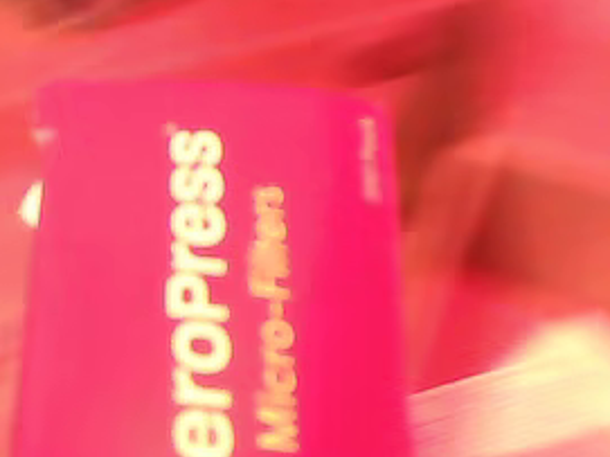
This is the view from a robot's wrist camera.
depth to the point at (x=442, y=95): 0.57 m
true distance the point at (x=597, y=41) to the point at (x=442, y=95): 0.08 m
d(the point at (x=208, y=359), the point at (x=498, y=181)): 0.33 m
